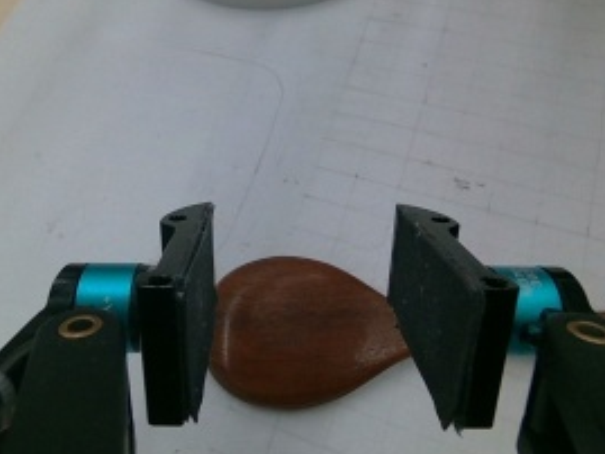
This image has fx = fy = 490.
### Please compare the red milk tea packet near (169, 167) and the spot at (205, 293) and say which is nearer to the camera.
This image doesn't seem to have a red milk tea packet in it.

### Tell me which of the spot at (446, 282) and the spot at (509, 144) sits nearer to the lens.
That would be the spot at (446, 282).

